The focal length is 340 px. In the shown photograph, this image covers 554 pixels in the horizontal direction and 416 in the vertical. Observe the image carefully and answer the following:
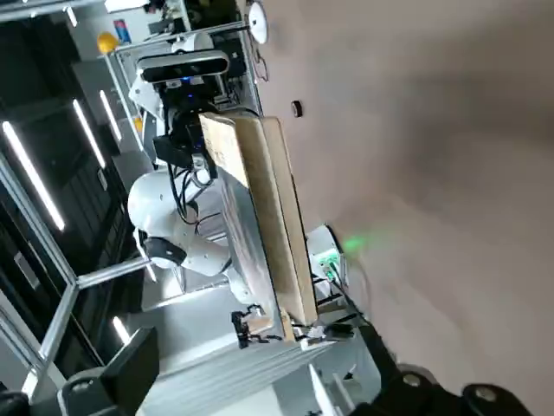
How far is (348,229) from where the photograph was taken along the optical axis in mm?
1050

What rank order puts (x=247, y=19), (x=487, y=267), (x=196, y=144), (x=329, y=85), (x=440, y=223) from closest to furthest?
1. (x=196, y=144)
2. (x=487, y=267)
3. (x=440, y=223)
4. (x=329, y=85)
5. (x=247, y=19)

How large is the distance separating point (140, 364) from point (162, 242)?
0.809 metres

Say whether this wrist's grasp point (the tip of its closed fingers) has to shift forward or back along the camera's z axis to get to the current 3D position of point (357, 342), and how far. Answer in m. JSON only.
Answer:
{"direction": "back", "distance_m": 0.024}

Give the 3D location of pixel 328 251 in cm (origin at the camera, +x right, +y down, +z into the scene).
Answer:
(17.6, 14.7, 117.1)

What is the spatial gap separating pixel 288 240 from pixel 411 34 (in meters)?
0.457

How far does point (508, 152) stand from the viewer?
43.5cm

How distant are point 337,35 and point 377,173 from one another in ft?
1.073

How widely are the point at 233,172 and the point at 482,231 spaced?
41.9 cm

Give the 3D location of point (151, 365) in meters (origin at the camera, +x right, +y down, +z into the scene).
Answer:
(-0.051, 0.062, 0.133)

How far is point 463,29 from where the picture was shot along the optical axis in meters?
0.442

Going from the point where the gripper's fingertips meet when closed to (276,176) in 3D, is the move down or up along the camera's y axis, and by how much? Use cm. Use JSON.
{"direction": "up", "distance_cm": 8.0}

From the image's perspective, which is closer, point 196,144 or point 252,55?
point 196,144

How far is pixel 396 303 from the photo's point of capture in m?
0.883

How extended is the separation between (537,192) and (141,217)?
0.778 meters

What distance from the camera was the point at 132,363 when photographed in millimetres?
115

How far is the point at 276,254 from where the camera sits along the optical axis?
28.5 centimetres

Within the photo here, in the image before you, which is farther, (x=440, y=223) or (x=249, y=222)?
(x=440, y=223)

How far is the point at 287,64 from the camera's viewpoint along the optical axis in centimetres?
111.3

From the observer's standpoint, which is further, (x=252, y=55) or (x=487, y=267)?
(x=252, y=55)

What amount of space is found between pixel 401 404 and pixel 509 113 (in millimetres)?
453

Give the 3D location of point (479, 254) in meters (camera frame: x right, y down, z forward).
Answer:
(0.328, 0.073, 0.542)

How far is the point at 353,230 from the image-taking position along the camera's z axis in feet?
3.335

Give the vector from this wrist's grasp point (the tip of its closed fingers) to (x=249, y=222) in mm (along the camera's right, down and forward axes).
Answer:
(-18, -43, 160)

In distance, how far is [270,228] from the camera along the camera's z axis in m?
0.279

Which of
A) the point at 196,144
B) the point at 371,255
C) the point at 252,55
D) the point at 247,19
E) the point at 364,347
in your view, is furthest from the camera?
the point at 252,55

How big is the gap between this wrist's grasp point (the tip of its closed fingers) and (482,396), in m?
0.093
